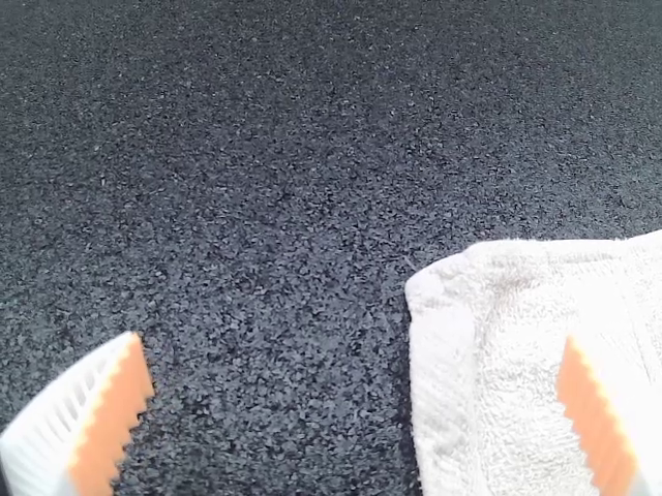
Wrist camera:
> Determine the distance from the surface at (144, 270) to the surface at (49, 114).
~3.9 in.
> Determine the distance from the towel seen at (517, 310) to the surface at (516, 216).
~1.6 in.
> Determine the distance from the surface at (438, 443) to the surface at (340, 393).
~1.2 in.
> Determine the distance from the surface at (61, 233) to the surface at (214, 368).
~2.9 in.
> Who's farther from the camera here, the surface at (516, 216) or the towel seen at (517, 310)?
The surface at (516, 216).
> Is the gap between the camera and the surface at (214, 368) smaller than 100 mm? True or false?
False.
